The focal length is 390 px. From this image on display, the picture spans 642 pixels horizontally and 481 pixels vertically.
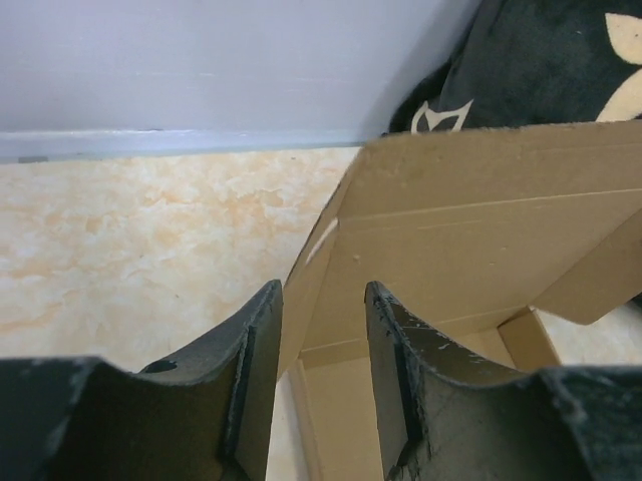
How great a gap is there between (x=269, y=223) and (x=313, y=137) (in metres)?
0.175

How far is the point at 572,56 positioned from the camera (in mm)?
420

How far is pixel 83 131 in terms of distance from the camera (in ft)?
1.491

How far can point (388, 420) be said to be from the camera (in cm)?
9.5

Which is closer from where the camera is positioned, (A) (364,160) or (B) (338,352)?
(A) (364,160)

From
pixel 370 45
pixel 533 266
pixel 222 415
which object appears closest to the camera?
pixel 222 415

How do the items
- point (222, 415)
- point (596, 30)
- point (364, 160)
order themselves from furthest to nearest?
point (596, 30) → point (364, 160) → point (222, 415)

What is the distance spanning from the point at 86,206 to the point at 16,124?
121mm

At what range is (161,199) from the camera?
44.8 centimetres

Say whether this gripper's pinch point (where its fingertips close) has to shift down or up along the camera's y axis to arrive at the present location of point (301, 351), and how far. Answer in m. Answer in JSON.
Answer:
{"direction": "down", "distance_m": 0.081}

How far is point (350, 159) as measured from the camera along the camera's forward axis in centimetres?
58.2

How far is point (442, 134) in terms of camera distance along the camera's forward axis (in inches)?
6.54

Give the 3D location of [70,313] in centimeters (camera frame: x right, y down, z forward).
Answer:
(-23.6, 6.7, 35.8)

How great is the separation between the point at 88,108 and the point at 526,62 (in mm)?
495

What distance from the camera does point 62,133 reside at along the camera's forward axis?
44.6 cm

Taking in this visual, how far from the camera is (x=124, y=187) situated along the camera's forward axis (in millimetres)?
441

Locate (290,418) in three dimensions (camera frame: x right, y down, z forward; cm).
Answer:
(-3.4, 16.9, 37.2)

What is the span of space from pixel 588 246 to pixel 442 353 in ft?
1.006

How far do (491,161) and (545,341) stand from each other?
0.304 meters

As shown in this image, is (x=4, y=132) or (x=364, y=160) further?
(x=4, y=132)

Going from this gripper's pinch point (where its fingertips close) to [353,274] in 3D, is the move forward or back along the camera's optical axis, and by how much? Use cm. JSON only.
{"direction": "forward", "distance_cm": 10.5}

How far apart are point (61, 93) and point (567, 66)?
544mm

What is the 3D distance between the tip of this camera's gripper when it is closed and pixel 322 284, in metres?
0.105

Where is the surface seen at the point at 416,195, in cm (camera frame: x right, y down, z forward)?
(4.6, -2.3, 19.9)

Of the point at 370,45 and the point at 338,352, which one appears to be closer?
the point at 338,352

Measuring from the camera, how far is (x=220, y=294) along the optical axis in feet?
1.355

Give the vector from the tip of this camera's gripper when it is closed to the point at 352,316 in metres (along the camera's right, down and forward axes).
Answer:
(0.020, 0.041, 0.167)
